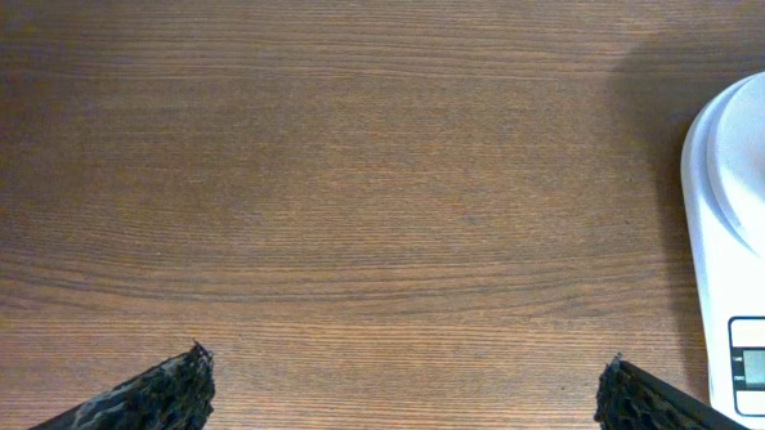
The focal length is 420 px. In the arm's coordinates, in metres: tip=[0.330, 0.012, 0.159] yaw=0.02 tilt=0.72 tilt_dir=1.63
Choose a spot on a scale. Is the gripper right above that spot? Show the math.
Scale: at (756, 249)
Going straight down, the gripper lands at: (420, 359)
Error right in the image ≈ 0.196 m
Error up in the image ≈ 0.063 m
Image right, in the arm's axes = (cos(yaw), sin(yaw)) = (cos(0.02), sin(0.02)) = (1.000, 0.020)
Image up, in the arm's axes = (-sin(yaw), cos(yaw)) = (-0.020, 1.000)
Move = error right * image right + error up * image up = 0.196 * (1.000, 0.020) + 0.063 * (-0.020, 1.000) = (0.195, 0.067) m
Target = tip + move = (0.330, 0.012) + (0.195, 0.067) = (0.525, 0.079) m
Distance to move = sqrt(0.195^2 + 0.067^2) = 0.206 m
Lined up (within 0.02 m)? 0.206 >= 0.02, so no
